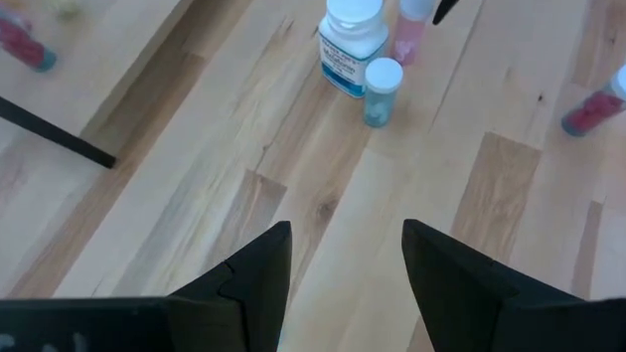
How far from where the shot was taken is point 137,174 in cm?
28.5

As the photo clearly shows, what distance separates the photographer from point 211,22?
335 millimetres

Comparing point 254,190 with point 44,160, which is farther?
point 44,160

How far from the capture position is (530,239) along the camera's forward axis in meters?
0.24

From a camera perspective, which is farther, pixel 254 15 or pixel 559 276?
pixel 254 15

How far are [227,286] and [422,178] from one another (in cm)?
22.7

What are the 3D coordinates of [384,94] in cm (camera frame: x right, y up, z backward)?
(5.1, 5.9, -23.3)

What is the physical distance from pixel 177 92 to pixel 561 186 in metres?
0.34

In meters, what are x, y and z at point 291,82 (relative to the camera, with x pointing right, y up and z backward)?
(-0.020, 0.088, -0.304)

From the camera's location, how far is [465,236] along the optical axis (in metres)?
0.24

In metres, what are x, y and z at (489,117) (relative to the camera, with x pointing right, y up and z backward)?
(0.152, 0.050, -0.275)

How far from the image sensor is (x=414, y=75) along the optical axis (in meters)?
0.29

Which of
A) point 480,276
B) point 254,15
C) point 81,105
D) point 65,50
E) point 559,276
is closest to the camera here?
point 480,276

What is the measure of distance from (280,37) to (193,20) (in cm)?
9.8

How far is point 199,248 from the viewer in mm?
259

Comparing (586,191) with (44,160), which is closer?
(586,191)

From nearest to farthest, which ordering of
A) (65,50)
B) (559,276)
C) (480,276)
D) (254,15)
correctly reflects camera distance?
(480,276) → (559,276) → (65,50) → (254,15)

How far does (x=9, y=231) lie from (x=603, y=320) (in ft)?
1.25

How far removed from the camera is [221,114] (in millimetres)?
298

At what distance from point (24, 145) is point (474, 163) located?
40.8 cm

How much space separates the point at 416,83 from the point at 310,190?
0.456ft

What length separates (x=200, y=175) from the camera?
0.918 ft

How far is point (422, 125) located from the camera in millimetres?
278
